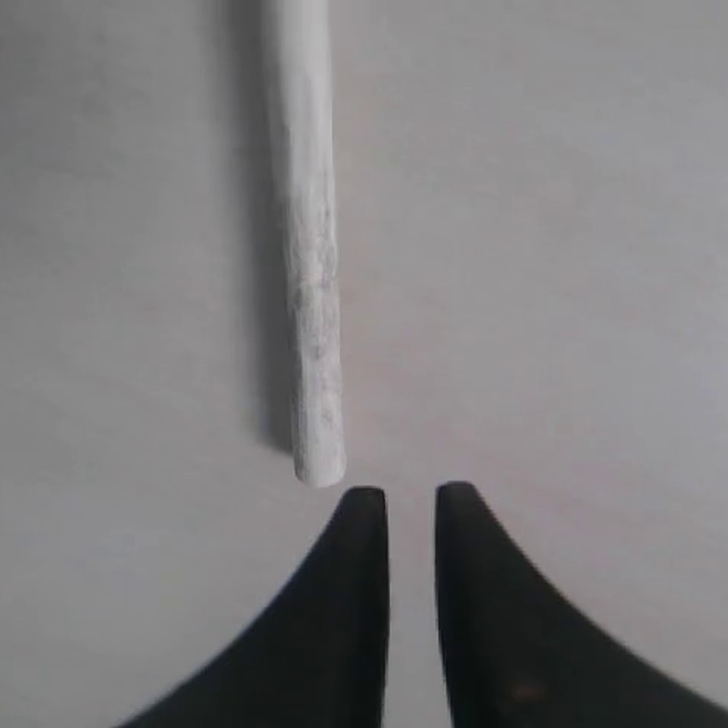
- Before grasping the drumstick, what lateral and vertical alignment move is needed? Give it in m. No need to be exact.
- Left: 0.02 m / up: 0.03 m.
- In gripper-forward terms, how far away is the drumstick from the tips? Give it in m. No need to be exact.
- 0.07 m.
